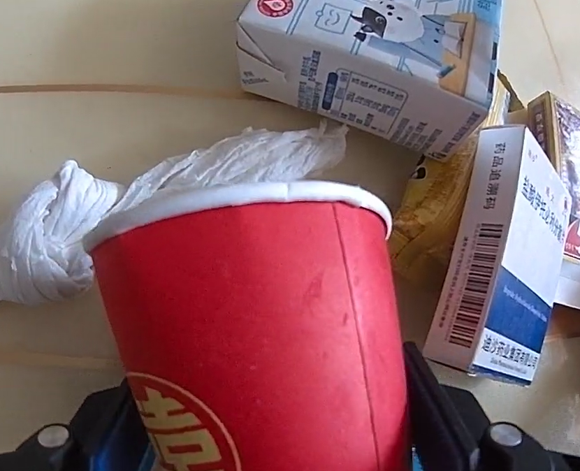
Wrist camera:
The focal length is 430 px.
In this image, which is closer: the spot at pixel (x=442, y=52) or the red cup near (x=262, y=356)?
the red cup near (x=262, y=356)
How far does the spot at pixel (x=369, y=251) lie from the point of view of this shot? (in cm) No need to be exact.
roughly 9 centimetres
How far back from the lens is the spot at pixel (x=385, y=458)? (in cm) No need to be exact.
roughly 8 centimetres
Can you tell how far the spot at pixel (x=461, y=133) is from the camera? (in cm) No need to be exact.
roughly 13 centimetres
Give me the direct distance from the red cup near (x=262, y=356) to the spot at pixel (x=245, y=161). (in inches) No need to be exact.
roughly 3 inches
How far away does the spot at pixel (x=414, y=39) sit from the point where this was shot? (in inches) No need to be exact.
roughly 5 inches
